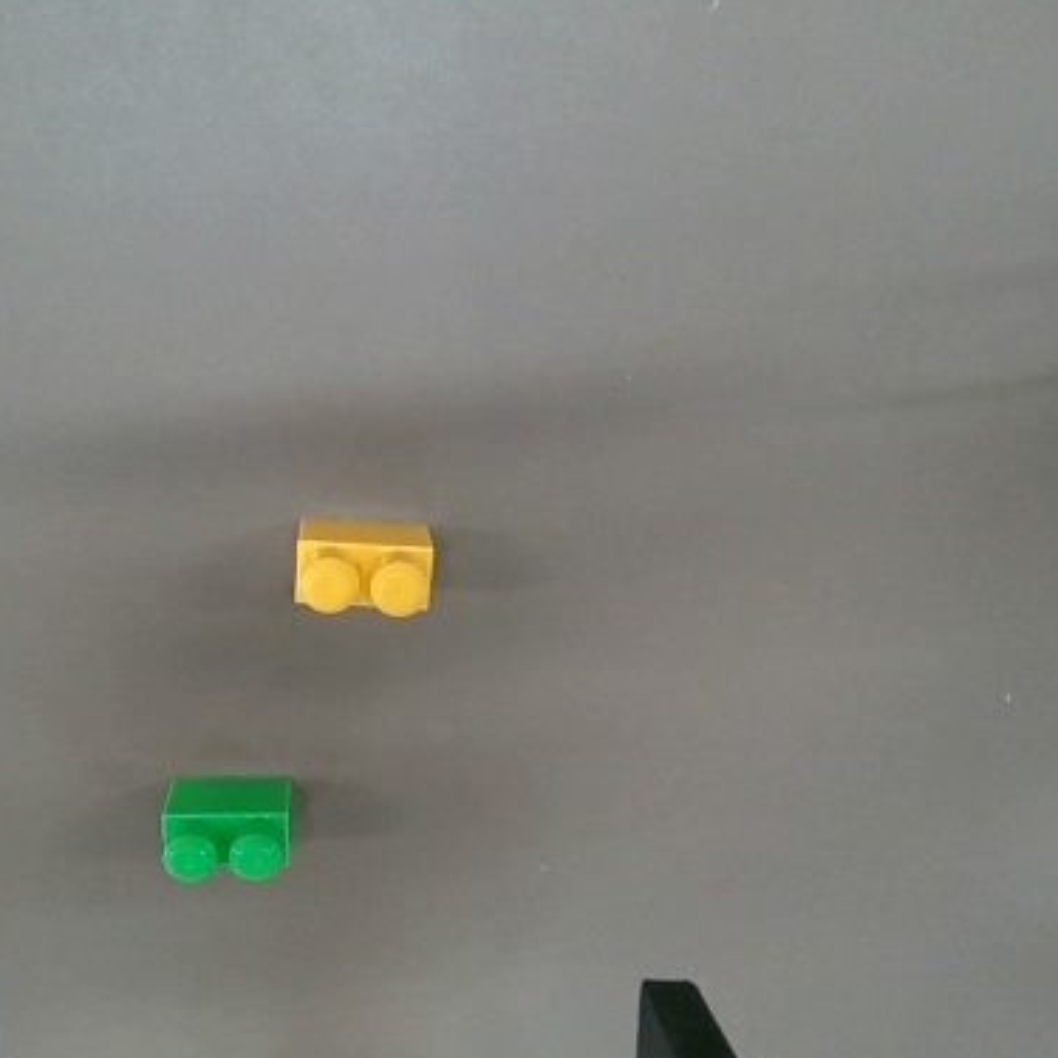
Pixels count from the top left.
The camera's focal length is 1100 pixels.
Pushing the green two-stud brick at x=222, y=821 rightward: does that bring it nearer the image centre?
yes
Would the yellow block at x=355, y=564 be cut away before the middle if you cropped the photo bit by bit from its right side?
no
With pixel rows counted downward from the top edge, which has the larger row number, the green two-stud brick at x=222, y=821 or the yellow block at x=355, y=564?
the green two-stud brick
